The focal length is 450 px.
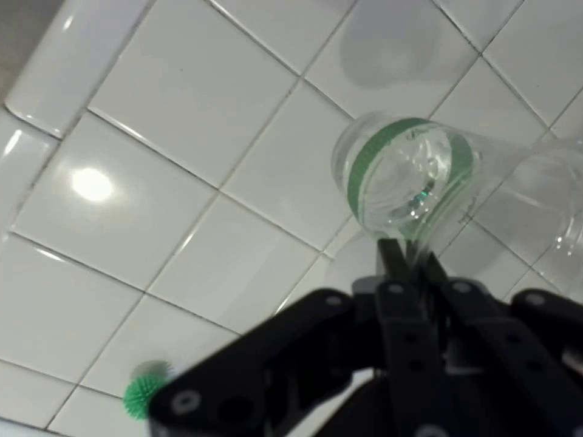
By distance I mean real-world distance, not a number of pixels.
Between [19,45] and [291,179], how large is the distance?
114.1cm

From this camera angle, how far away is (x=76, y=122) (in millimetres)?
327

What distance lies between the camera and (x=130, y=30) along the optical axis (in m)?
0.310

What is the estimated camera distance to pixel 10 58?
120.0cm

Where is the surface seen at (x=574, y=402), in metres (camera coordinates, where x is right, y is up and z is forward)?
(0.049, -0.032, 0.073)

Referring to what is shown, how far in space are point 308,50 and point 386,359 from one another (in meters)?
0.293

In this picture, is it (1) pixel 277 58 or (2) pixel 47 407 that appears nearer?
(1) pixel 277 58

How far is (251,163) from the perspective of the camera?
36.6 cm

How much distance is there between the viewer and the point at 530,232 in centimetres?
45.9

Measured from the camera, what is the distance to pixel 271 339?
105 mm

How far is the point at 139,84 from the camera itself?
1.068 ft

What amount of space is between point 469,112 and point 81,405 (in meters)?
0.443

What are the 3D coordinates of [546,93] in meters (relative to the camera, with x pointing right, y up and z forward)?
(0.236, 0.116, 0.395)

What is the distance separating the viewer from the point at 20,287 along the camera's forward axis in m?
0.369

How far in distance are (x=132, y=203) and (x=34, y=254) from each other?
0.084 m

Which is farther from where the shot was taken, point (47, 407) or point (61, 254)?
point (47, 407)

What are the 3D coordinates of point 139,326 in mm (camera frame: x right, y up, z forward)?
(-133, -96, 405)

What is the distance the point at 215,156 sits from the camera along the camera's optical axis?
0.357 m

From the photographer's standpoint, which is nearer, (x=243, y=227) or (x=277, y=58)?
(x=277, y=58)

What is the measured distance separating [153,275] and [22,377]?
0.145 metres

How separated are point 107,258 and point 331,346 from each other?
0.301 metres
